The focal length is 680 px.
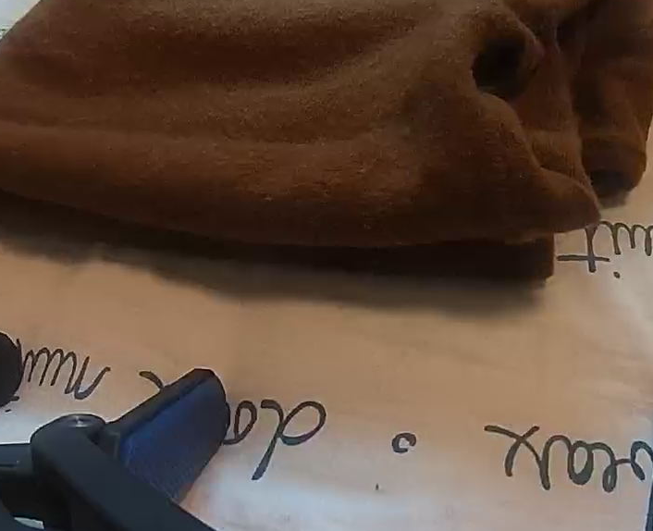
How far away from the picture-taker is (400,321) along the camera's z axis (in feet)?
0.516

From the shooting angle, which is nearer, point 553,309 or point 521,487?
point 521,487

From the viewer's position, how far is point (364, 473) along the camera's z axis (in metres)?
0.134

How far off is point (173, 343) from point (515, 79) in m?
0.105

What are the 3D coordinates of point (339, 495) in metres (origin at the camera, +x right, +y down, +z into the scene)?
(0.002, 0.045, 0.131)

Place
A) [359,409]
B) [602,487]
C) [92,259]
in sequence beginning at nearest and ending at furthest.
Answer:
[602,487], [359,409], [92,259]

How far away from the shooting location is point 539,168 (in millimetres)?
133

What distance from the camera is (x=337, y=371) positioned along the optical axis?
151 millimetres

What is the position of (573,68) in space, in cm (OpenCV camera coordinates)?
(7.0, -5.6, 18.3)

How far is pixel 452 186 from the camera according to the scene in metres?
0.140

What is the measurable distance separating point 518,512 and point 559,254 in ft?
0.226

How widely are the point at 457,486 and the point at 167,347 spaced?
0.075 meters

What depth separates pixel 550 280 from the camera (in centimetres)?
15.9

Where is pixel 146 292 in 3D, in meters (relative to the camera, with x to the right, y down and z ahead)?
(-0.047, 0.007, 0.175)

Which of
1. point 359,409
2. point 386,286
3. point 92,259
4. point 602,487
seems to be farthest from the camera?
point 92,259

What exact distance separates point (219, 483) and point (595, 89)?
14.3 cm

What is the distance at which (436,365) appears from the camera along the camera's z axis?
0.485ft

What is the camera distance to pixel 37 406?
0.509ft

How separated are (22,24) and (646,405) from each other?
0.760ft

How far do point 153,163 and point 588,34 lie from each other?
132 millimetres

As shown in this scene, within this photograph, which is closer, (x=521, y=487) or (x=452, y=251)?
(x=521, y=487)

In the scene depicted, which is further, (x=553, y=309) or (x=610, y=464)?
(x=553, y=309)

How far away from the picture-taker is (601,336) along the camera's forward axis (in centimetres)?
14.6
